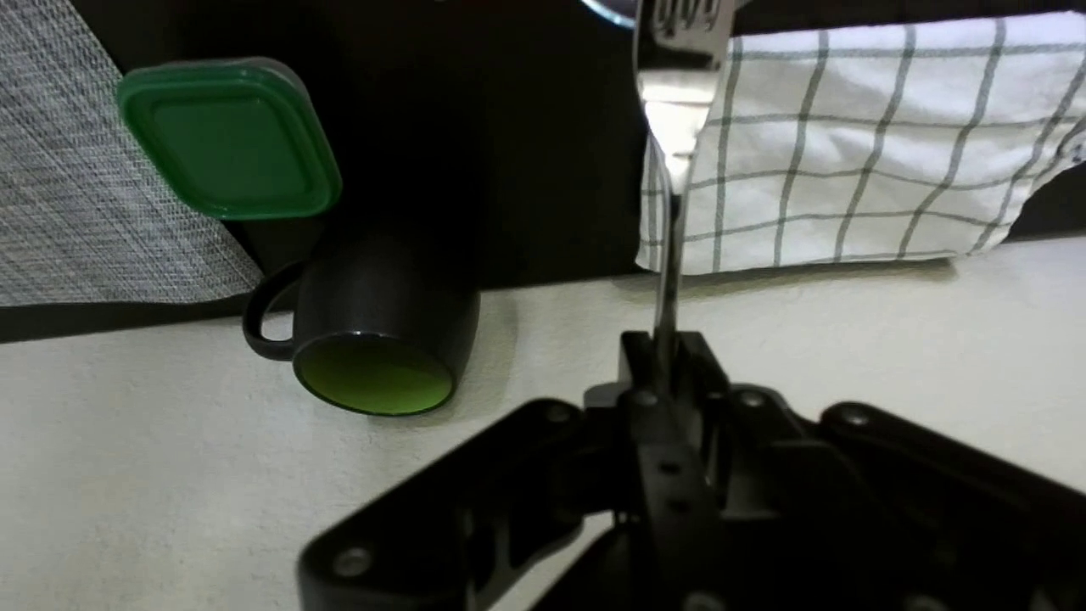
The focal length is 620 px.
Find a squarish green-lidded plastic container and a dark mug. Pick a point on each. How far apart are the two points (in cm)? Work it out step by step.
Squarish green-lidded plastic container: at (229, 144), depth ≈ 30.7 cm
Dark mug: at (383, 297), depth ≈ 32.0 cm
Gap in the image plane ≈ 10.4 cm
Depth gap = 32.0 - 30.7 = 1.3 cm
Total distance = √(gap in the image plane² + depth gap²) = √(10.4² + 1.3²) = 10.5 cm
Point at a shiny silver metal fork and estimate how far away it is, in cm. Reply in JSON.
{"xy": [675, 152], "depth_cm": 16.3}
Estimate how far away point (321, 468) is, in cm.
39.6
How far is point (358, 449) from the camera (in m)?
0.40
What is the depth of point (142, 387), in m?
0.46
